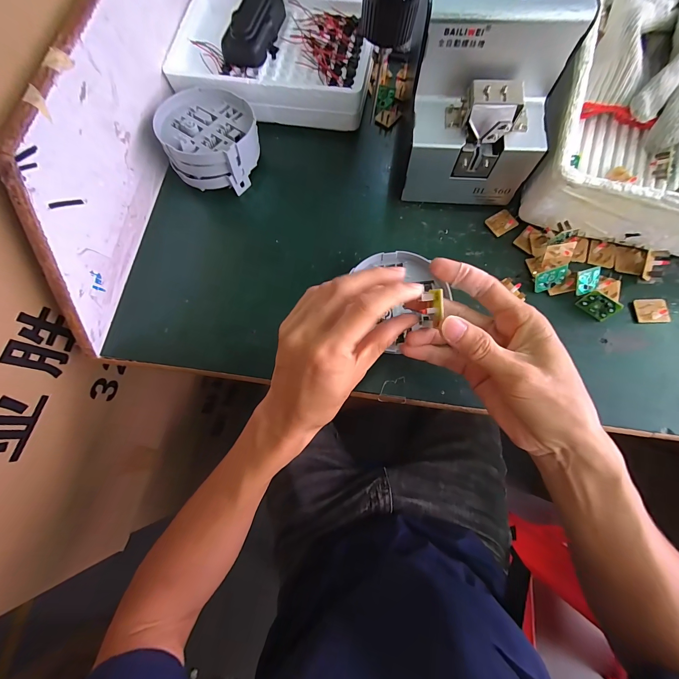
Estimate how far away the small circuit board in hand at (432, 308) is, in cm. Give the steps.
Opposite edges: (431, 289), (435, 328)
Actual span ≈ 2.8 cm
Span in the image = sqrt((435 - 431)^2 + (328 - 289)^2) = 39 px
Focal length ≈ 300 px
Distance = focal length * actual span / span in the image = 300 * 2.8 / 39 = 21.5 cm
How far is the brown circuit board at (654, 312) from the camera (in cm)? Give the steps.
Opposite edges: (634, 312), (669, 310)
Actual span ≈ 3.5 cm
Span in the image = sqrt((669 - 634)^2 + (312 - 310)^2) = 35 px
Distance = focal length * actual span / span in the image = 300 * 3.5 / 35 = 30.0 cm
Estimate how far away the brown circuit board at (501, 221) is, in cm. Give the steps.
Opposite edges: (489, 230), (512, 215)
Actual span ≈ 3.2 cm
Span in the image = sqrt((512 - 489)^2 + (230 - 215)^2) = 27 px
Distance = focal length * actual span / span in the image = 300 * 3.2 / 27 = 35.6 cm
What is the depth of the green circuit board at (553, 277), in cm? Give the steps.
Opposite edges: (534, 284), (568, 273)
Actual span ≈ 3.7 cm
Span in the image = sqrt((568 - 534)^2 + (284 - 273)^2) = 36 px
Distance = focal length * actual span / span in the image = 300 * 3.7 / 36 = 30.8 cm
